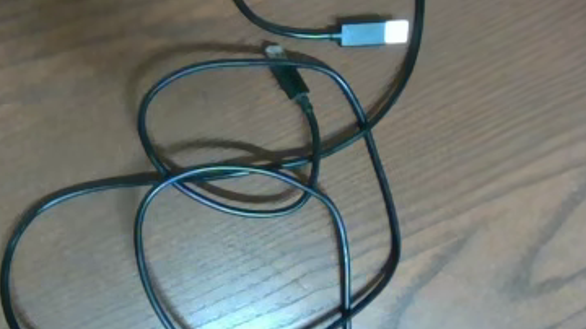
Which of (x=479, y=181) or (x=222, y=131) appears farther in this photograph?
(x=479, y=181)

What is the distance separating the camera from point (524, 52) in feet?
1.14

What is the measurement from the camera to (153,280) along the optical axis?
290 millimetres

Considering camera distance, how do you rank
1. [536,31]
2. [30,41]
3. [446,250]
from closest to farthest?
1. [30,41]
2. [446,250]
3. [536,31]

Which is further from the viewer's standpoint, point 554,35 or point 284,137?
point 554,35

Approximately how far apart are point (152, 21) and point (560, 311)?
0.31 meters

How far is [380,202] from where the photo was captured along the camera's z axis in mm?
321

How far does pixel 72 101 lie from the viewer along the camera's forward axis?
0.29 meters

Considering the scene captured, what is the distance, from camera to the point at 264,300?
302 mm

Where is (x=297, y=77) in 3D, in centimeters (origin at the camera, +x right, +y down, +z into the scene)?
(0.2, -5.1, 31.3)

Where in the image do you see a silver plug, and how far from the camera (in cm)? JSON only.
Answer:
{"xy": [376, 30], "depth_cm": 32.0}

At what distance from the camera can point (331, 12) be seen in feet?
1.06

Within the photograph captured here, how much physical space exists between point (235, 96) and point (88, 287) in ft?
0.44

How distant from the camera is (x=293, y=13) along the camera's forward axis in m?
0.32

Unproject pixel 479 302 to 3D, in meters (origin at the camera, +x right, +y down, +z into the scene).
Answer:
(0.114, 0.085, 0.330)

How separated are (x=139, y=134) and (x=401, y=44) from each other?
16.6 cm

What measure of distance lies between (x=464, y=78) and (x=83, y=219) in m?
0.24

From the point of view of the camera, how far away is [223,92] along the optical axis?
0.30 m
